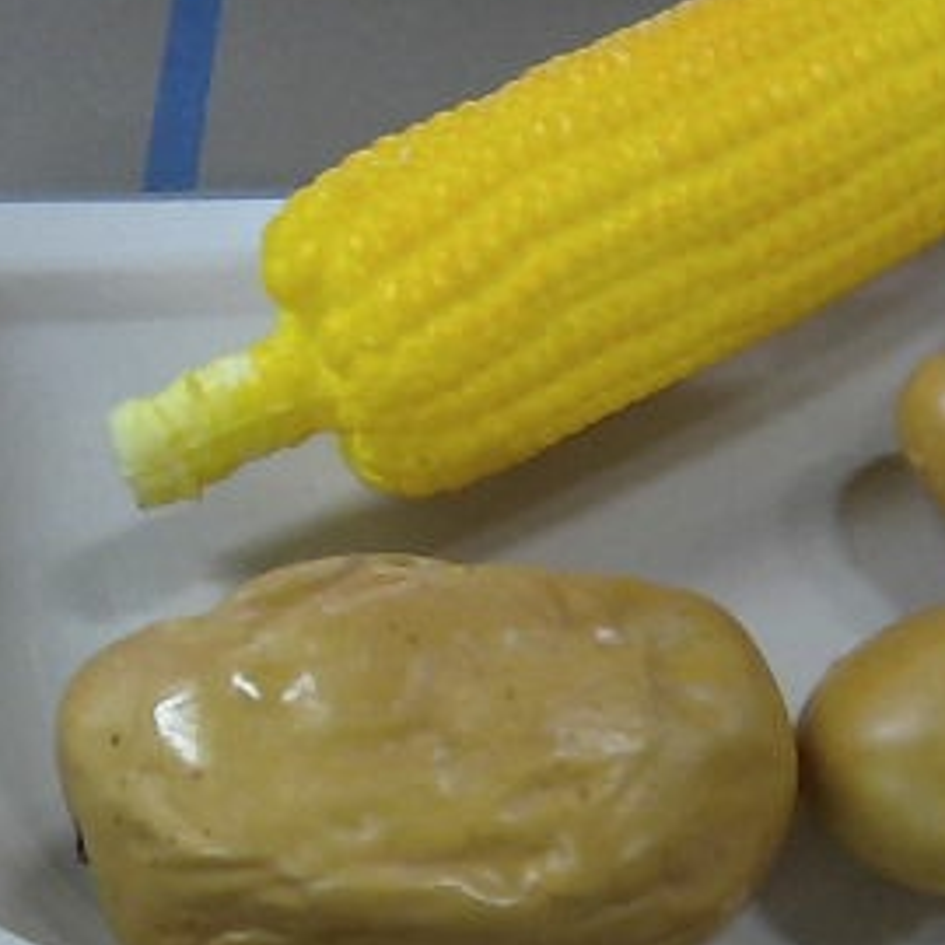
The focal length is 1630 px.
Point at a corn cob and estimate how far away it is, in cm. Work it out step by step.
Pixel: (603, 225)
Edges: (648, 21), (797, 318)
Size in pixels = √((797 − 648)² + (318 − 21)²) = 332 px
True size ≈ 4.7 cm
Distance = focal length × true size ÷ size in pixels = 1630 × 4.7 ÷ 332 = 23.1 cm
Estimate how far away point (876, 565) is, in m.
0.246
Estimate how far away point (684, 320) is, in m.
0.233
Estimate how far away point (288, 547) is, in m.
0.255
